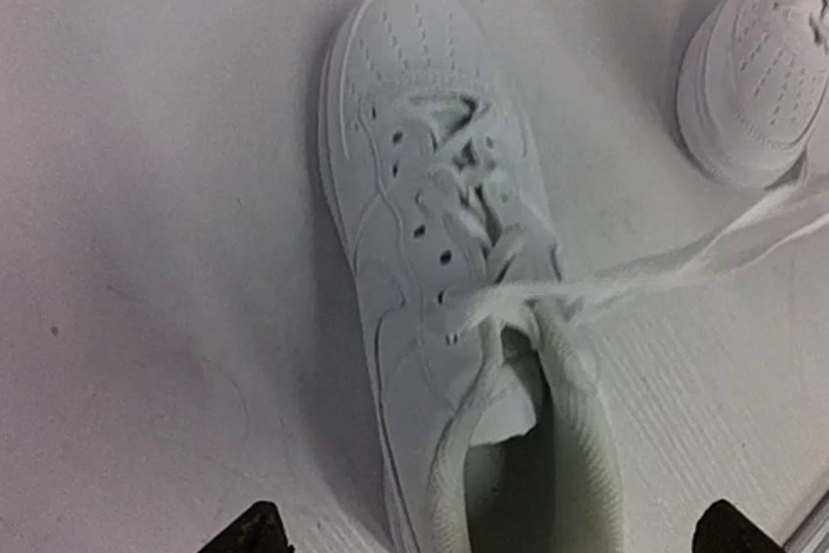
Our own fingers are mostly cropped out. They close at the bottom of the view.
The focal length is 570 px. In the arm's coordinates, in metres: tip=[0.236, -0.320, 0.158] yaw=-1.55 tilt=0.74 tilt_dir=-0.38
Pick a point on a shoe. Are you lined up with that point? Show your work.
Shoe: pixel (759, 59)
Where the gripper would land if it went straight down: (425, 472)
Error right in the image ≈ 0.183 m
Error up in the image ≈ 0.188 m
Image right, in the arm's axes = (cos(yaw), sin(yaw)) = (cos(-1.55), sin(-1.55)) = (0.021, -1.000)
Image up, in the arm's axes = (-sin(yaw), cos(yaw)) = (1.000, 0.021)
Move = error right × image right + error up × image up = 0.183 × (0.021, -1.000) + 0.188 × (1.000, 0.021) = (0.192, -0.179) m
New position = tip + move = (0.236, -0.320) + (0.192, -0.179) = (0.428, -0.499) m
Distance to move = √(0.192² + (-0.179)²) = 0.262 m
Lined up (within 0.02 m)? 0.262 ≥ 0.02, so no
